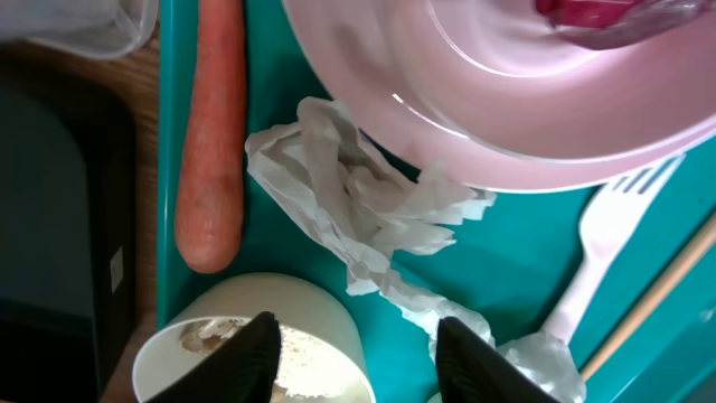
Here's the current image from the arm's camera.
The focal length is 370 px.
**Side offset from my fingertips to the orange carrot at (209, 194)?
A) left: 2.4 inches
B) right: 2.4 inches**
A

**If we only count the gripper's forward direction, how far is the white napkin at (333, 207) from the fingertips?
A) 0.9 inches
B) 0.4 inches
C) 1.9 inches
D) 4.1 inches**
C

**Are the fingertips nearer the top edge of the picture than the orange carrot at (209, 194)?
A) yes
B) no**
B

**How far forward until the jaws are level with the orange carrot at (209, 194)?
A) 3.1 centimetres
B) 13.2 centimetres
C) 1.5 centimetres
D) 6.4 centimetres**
D

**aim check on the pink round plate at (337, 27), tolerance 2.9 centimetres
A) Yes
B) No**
B

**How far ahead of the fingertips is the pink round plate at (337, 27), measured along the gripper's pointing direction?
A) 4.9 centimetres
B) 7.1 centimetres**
B

